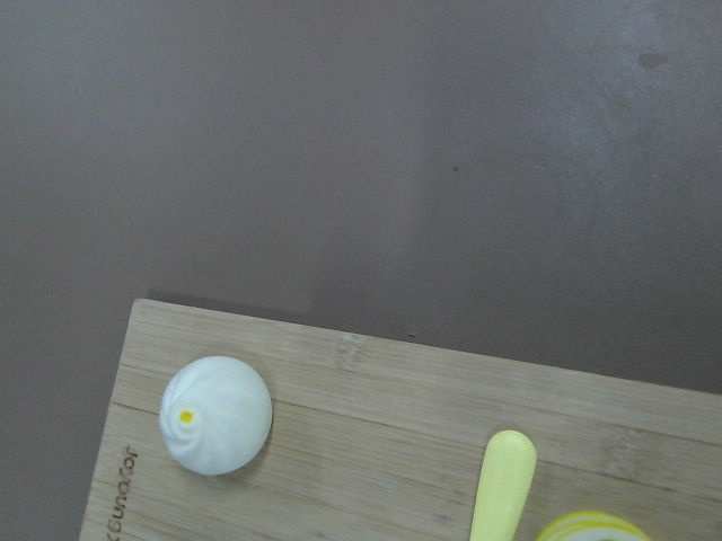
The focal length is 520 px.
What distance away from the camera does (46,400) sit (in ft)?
1.136

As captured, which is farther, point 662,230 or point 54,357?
point 54,357

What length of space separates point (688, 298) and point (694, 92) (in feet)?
0.342

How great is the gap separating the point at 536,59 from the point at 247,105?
0.179 m

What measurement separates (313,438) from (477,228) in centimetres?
14.1

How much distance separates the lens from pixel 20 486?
1.116ft

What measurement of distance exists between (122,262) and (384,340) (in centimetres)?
19.4

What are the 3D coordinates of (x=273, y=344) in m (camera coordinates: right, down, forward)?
(-0.048, 0.042, 0.285)

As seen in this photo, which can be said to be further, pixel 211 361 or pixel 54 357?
pixel 54 357

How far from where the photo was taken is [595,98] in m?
0.275

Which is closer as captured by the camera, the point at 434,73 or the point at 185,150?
the point at 434,73

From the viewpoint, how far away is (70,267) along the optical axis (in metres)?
0.361

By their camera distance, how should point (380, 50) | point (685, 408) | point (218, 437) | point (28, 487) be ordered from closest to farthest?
point (685, 408) < point (218, 437) < point (380, 50) < point (28, 487)

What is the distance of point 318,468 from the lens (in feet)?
0.872

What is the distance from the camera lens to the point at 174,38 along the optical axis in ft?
1.209

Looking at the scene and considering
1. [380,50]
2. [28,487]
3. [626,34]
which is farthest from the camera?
[28,487]

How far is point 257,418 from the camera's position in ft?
0.850

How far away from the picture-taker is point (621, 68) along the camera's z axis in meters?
0.273

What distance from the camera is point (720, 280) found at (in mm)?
243

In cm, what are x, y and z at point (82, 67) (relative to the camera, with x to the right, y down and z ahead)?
(-21.0, -15.2, 39.1)

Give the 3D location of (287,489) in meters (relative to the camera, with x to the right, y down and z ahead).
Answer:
(-0.038, 0.114, 0.269)

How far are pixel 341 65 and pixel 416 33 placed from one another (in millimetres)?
50

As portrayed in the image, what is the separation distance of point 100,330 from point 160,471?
0.107 m
